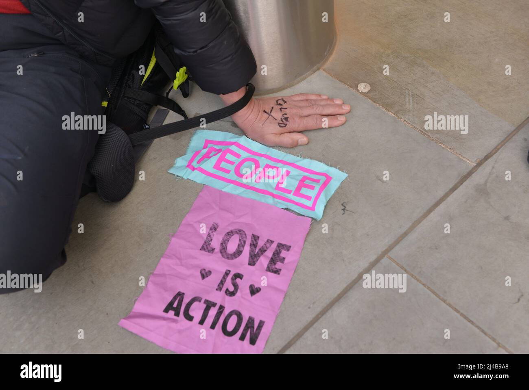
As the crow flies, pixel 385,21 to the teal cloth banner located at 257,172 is 39.4 cm.
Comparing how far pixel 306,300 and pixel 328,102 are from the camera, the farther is pixel 328,102.
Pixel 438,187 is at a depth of 104.6 cm.
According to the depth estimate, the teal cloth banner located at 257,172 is 109.2 cm from the camera.
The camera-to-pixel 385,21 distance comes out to 127.2 cm.
